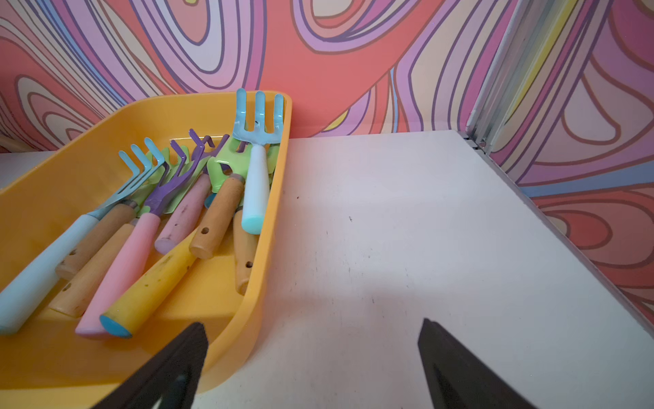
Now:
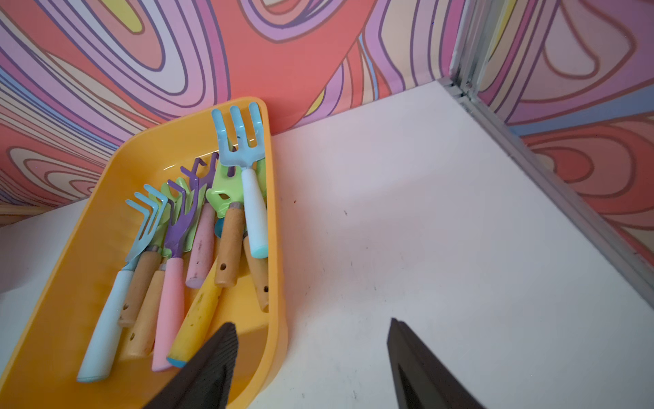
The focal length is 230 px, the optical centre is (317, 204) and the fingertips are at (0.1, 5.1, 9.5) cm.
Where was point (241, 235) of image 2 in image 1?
[234, 207]
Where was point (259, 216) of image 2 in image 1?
[261, 190]
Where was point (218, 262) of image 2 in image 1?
[200, 227]
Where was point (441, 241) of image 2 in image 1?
[452, 268]
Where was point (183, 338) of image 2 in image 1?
[130, 298]
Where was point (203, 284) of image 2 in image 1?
[174, 247]
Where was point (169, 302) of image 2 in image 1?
[128, 256]
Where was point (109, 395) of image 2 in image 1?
[9, 357]
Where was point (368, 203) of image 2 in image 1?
[375, 215]
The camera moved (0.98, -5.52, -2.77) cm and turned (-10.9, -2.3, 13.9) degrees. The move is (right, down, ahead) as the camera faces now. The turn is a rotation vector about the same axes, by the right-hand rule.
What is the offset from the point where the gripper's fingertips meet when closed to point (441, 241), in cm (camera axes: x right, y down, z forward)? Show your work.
In image 1: (452, 268)
Lens distortion: small
Corrected for the turn = (452, 268) rotated by (10.9, 2.3, -13.9) degrees = (468, 189)
Shift in y = 189 - 241 = -52 px
Pixels from centre = 189 - 204 = -15 px
Depth = (focal length · move down - pixels from centre · move ahead) / shift = (230 · (-5.52) - (-15) · (-2.77)) / (-52) = (-1269.6 - 41.55) / (-52) = -1311.15 / (-52) = 25.2 cm
Right of the camera ≈ 13.7 cm
Down from the camera ≈ 3.8 cm
From the fingertips = (right, down, depth) - fingertips = (13.7, 3.8, 25.2) - (0.1, 5.1, 9.5) = (13.6, -1.3, 15.7) cm
Between the fingers? no
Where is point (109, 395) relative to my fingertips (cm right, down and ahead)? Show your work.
In image 1: (9, 357)
Lens distortion: small, but non-square pixels can throw off triangulation
Depth ≈ 22.3 cm
Right of the camera ≈ -20.3 cm
Down from the camera ≈ 17.4 cm
From the fingertips = (right, down, depth) - fingertips = (-20.3, 17.4, 22.3) - (0.1, 5.1, 9.5) = (-20.4, 12.3, 12.8) cm
Between the fingers? no
